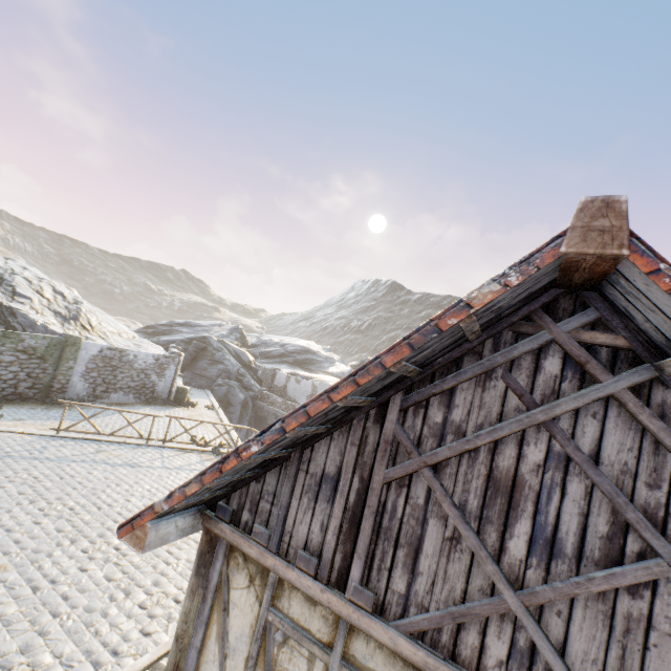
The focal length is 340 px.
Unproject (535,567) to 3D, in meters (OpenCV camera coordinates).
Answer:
(1.28, 1.49, 2.15)

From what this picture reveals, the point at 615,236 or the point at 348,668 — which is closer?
the point at 615,236

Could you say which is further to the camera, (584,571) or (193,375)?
(193,375)

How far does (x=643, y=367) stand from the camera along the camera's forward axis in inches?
81.5

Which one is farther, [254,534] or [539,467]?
[254,534]

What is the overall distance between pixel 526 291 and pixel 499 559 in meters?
1.78

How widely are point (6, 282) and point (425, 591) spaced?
27648 millimetres

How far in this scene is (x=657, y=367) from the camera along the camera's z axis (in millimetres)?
2029

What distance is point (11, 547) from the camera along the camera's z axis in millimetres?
6414

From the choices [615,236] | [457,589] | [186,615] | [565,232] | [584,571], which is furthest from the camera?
[186,615]

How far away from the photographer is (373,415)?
282cm

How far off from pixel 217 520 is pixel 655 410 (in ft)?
11.8

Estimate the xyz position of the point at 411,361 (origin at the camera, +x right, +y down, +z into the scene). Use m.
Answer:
(0.52, 0.18, 2.30)

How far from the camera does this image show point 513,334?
2463 mm

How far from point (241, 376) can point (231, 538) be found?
2908 centimetres

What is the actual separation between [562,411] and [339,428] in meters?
1.65

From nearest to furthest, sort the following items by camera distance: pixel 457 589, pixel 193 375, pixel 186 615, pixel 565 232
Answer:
pixel 565 232 < pixel 457 589 < pixel 186 615 < pixel 193 375

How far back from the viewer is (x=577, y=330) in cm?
227

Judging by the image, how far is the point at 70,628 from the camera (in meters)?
5.13

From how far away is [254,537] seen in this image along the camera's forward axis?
3.06 meters

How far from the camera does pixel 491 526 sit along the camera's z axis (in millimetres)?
2303

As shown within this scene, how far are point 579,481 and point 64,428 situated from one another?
15.3 metres

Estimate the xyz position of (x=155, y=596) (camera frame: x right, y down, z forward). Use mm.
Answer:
(-3285, 4759, 6129)
